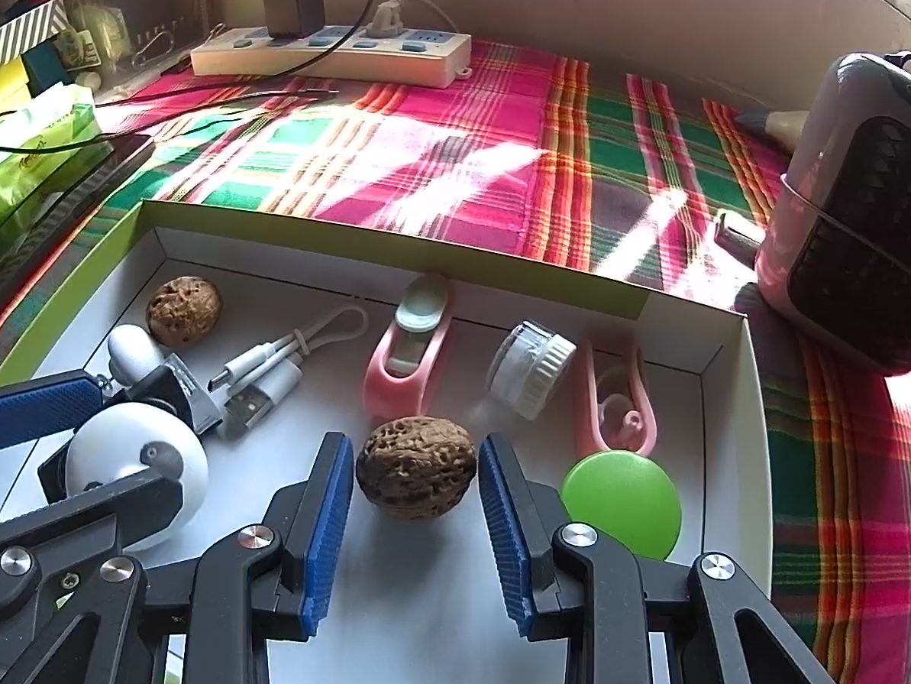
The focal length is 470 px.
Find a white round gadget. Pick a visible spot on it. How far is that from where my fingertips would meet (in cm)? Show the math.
Where the fingertips would meet: pixel (414, 458), depth ≈ 12.9 cm
White round gadget: pixel (531, 362), depth ≈ 13.1 cm
Forward = object depth - fingertip depth = 13.1 - 12.9 = 0.2 cm
Right of the fingertips ≈ 3.3 cm
Down from the fingertips ≈ -2.7 cm
Straight-line distance = √(forward² + right² + down²) = √(0.2² + 3.3² + (-2.7)²) = 4.3 cm
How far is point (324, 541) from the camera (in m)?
0.082
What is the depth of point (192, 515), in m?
0.115
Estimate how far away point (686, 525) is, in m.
0.120
